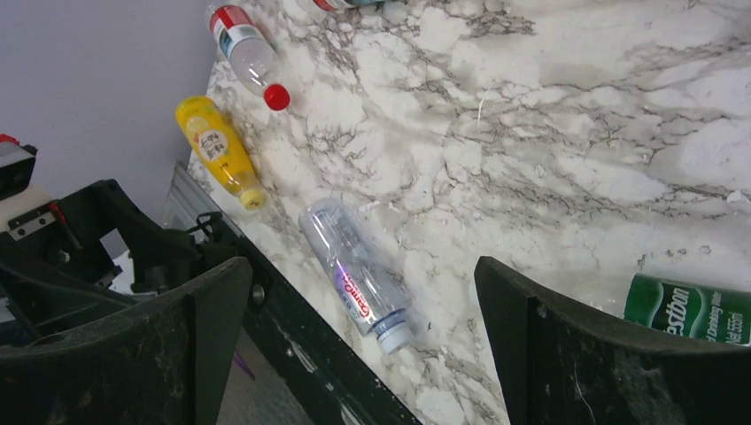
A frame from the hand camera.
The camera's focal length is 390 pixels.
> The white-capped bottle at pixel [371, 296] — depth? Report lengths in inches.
Roughly 14.6 in from the viewpoint.
